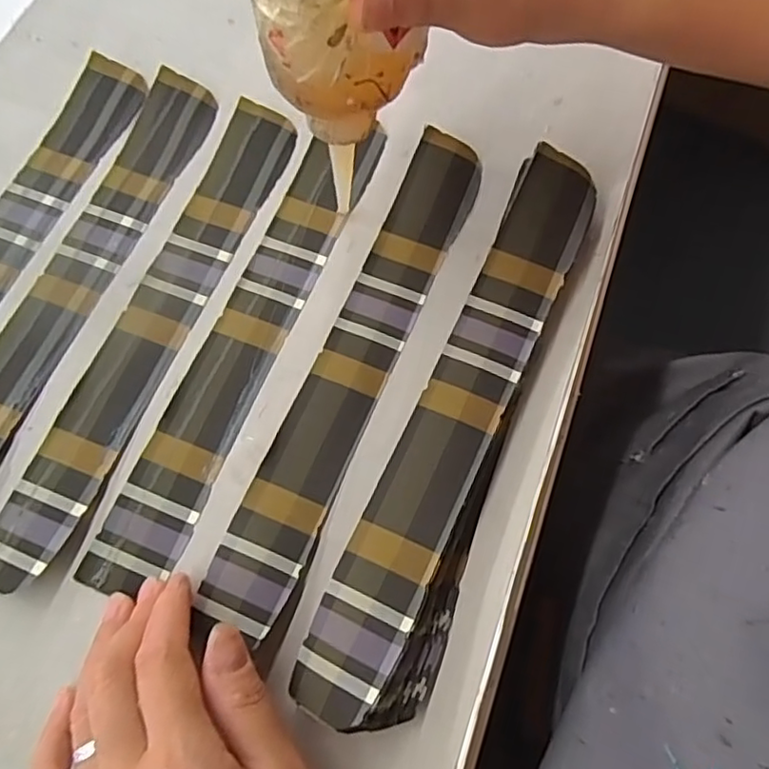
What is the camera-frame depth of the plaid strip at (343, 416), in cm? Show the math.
Opposite edges: (449, 136), (196, 648)
Actual span across the line of sight ≈ 26.3 cm
Apparent span = √((449 - 196)² + (648 - 136)²) = 571 px
Focal length ≈ 620 px
Depth = focal length · actual span / apparent span = 620 · 26.3 / 571 = 28.6 cm
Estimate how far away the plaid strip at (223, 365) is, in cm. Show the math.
Opposite edges: (329, 181), (106, 594)
Actual span across the line of sight ≈ 22.4 cm
Apparent span = √((329 - 106)² + (594 - 181)²) = 469 px
Depth = focal length · actual span / apparent span = 620 · 22.4 / 469 = 29.6 cm
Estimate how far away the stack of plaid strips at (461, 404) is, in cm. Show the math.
Opposite edges: (576, 163), (339, 730)
Actual span across the line of sight ≈ 26.4 cm
Apparent span = √((576 - 339)² + (730 - 163)²) = 615 px
Depth = focal length · actual span / apparent span = 620 · 26.4 / 615 = 26.6 cm
